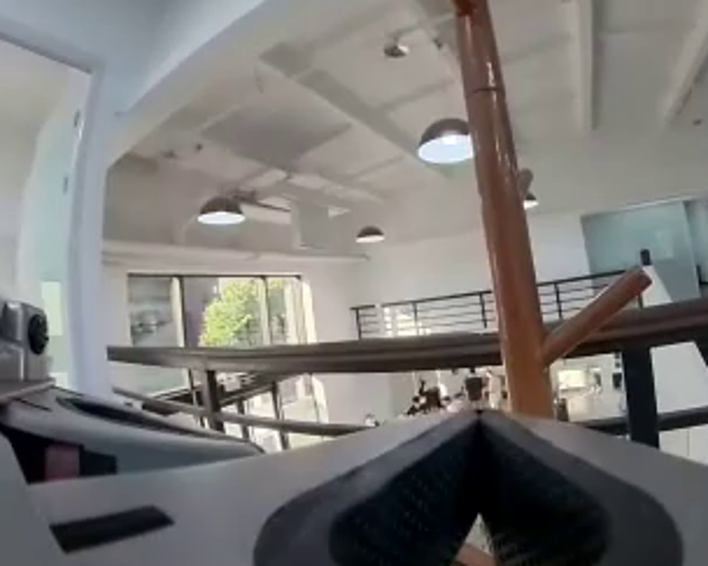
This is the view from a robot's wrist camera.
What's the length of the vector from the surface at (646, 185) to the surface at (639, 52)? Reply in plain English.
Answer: The estimated distance from the surface at (639, 52) to the surface at (646, 185) is 2.40 m.
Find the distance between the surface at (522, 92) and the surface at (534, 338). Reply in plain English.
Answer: A straight line from the surface at (522, 92) to the surface at (534, 338) would be 5.11 m long.
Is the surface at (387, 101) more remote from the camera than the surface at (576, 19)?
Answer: Yes
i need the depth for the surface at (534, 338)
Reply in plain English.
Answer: From the lens, the surface at (534, 338) is about 0.22 m away.
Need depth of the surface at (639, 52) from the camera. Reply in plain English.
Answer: Measured from the camera, the surface at (639, 52) is 2.80 m away.
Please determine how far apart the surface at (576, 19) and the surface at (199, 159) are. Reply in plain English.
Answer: The distance from the surface at (576, 19) to the surface at (199, 159) is 5.14 m.
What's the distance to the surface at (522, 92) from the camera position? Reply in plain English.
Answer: The surface at (522, 92) is at a depth of 4.03 m.
